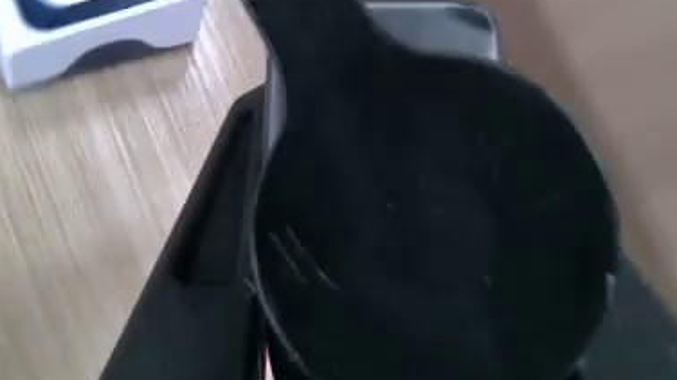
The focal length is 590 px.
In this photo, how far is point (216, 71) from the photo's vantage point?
1.152 feet

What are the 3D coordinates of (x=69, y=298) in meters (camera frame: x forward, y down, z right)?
(0.301, 0.055, -0.137)

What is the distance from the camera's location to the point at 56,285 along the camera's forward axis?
0.300 metres

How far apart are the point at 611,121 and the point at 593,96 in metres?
0.023

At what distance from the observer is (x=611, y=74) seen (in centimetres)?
43.6

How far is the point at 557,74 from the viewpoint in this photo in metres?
0.449

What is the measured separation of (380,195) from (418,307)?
0.012m

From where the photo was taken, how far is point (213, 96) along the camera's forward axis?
0.347m

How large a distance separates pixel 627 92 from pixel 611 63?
2.4 centimetres

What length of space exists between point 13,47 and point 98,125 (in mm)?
68

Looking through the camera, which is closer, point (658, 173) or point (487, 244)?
point (487, 244)

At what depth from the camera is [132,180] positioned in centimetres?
32.2

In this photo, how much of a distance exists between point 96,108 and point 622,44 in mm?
356

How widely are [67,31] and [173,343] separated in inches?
9.38

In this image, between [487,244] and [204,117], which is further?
[204,117]

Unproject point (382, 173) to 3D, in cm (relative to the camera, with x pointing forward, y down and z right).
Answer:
(6.2, -0.2, 0.5)

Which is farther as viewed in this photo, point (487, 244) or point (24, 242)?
point (24, 242)

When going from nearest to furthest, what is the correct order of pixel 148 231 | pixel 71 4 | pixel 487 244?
pixel 487 244 → pixel 71 4 → pixel 148 231

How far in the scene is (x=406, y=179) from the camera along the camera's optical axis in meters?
0.062

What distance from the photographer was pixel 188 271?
0.085m

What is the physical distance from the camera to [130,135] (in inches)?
12.83

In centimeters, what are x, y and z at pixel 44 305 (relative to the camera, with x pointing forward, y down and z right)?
(29.6, 5.8, -14.8)

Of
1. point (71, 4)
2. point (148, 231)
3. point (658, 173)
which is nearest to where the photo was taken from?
point (71, 4)
